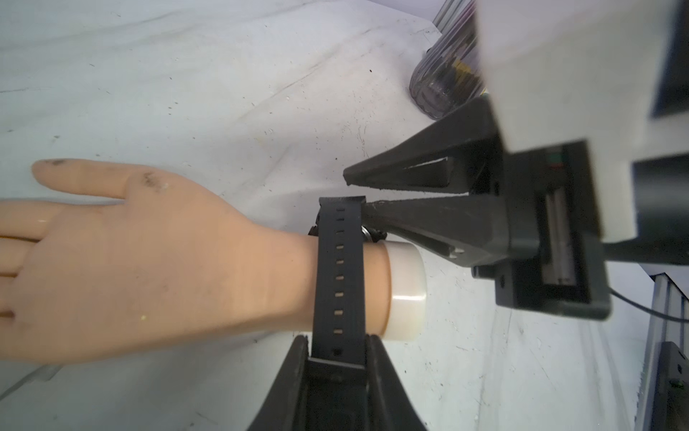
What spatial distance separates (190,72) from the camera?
0.727 ft

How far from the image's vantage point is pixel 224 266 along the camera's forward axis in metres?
0.113

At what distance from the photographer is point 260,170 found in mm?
202

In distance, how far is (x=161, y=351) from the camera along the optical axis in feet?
0.414

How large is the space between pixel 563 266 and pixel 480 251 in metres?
0.028

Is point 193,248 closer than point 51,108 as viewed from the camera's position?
Yes

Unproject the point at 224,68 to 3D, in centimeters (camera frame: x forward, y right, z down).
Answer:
(24.2, -11.4, -13.5)

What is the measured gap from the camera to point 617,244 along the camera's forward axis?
9.7 cm

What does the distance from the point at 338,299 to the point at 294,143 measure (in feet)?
0.556

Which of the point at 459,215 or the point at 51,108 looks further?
the point at 51,108

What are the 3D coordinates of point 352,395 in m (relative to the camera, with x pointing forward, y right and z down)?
(0.080, 0.005, 0.057)

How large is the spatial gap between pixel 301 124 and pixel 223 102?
7.3 cm

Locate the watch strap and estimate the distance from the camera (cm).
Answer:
[337, 261], 11.0 cm

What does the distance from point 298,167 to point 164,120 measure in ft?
0.354

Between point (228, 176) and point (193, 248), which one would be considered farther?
point (228, 176)

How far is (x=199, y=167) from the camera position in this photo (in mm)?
181

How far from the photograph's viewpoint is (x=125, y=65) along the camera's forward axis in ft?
0.646

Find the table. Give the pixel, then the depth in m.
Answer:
(186, 74), 0.218 m

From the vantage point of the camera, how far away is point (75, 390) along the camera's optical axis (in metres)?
0.108
